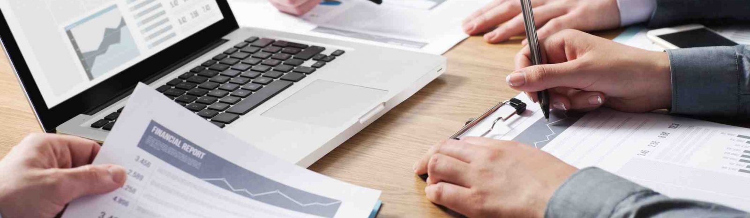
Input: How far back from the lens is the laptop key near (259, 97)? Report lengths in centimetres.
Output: 94.6
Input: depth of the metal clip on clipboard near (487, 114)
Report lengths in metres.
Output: 0.918
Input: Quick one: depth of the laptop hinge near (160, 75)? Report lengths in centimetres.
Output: 101.5
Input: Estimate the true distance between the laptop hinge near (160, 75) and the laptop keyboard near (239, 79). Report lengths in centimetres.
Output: 8.5
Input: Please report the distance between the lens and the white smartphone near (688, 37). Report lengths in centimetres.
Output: 104.8
